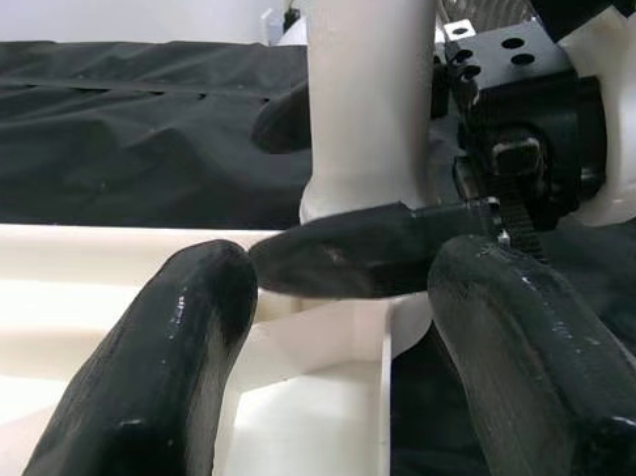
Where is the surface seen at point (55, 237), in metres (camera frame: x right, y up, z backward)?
(-0.107, 0.000, -0.213)

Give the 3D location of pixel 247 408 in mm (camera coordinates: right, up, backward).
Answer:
(-24, -58, -180)

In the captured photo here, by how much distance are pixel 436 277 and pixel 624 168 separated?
7.5 cm

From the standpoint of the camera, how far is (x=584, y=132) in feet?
0.468

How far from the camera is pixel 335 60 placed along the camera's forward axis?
15.9 centimetres

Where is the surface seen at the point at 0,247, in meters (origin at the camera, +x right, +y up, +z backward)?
(-0.134, -0.004, -0.218)

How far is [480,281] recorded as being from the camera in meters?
0.078

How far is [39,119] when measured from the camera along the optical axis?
0.366m

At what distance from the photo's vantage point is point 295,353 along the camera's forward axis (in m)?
0.186

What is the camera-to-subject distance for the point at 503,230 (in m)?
0.148

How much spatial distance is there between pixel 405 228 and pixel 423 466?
7.4cm

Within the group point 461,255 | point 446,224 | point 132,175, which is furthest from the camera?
point 132,175

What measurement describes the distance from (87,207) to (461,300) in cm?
24.9

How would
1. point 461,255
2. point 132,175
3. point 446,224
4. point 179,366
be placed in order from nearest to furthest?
point 179,366 < point 461,255 < point 446,224 < point 132,175

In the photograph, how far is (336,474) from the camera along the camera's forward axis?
0.159 m

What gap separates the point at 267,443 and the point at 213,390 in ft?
0.351

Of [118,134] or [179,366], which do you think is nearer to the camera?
[179,366]

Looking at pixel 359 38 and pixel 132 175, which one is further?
pixel 132 175

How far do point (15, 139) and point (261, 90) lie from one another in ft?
0.574

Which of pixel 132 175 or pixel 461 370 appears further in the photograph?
pixel 132 175

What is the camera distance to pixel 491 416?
0.075m

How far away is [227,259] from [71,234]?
0.491 feet

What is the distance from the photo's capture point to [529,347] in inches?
2.58
